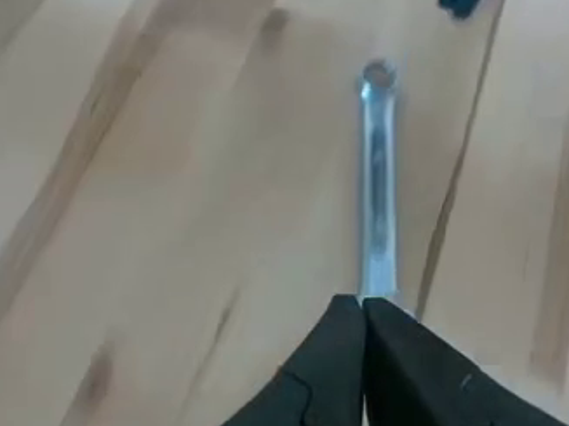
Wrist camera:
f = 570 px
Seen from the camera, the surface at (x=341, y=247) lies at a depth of 17.7 cm.
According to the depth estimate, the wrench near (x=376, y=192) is 18.5 cm from the camera.
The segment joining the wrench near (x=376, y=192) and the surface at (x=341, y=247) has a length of 2.3 cm.
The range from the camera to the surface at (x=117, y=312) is 17.0 cm.
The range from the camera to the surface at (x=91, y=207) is 18.7 cm.
